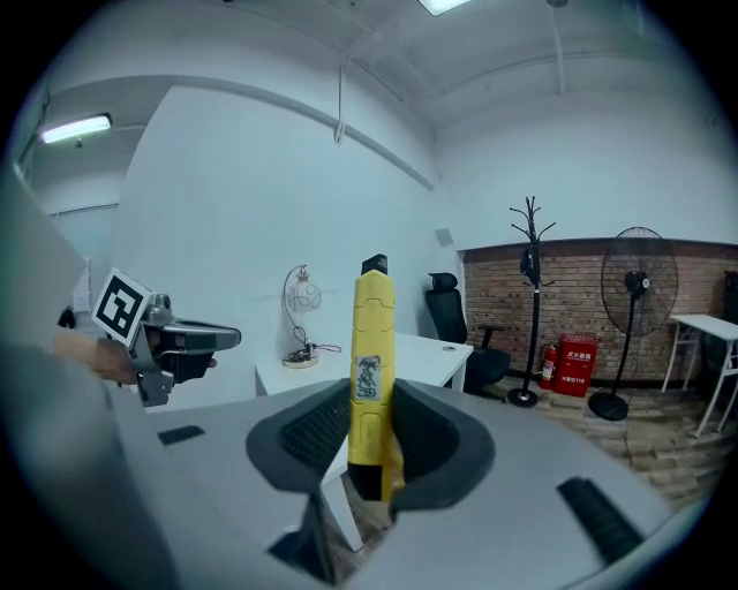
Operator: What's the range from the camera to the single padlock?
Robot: I can't see the single padlock here.
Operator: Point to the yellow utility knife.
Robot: (371, 369)
